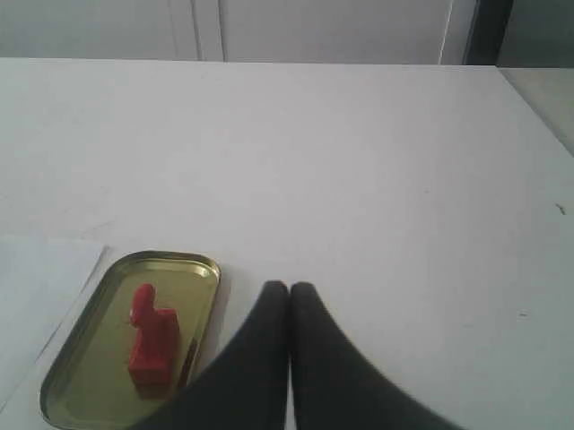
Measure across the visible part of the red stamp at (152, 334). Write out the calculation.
True size ≈ 2.9 cm
Edges: (137, 334), (179, 335)
Size in pixels = √((179 - 137)² + (335 - 334)²) = 42 px
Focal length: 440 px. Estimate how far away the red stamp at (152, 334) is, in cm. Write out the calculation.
Distance from the camera = focal length · true size / size in pixels = 440 · 2.9 / 42 = 30.4 cm
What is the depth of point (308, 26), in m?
0.865
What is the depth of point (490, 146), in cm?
49.8
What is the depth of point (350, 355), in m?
0.075
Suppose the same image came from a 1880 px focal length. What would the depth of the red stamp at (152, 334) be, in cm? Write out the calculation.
Distance from the camera = focal length · true size / size in pixels = 1880 · 2.9 / 42 = 129.8 cm
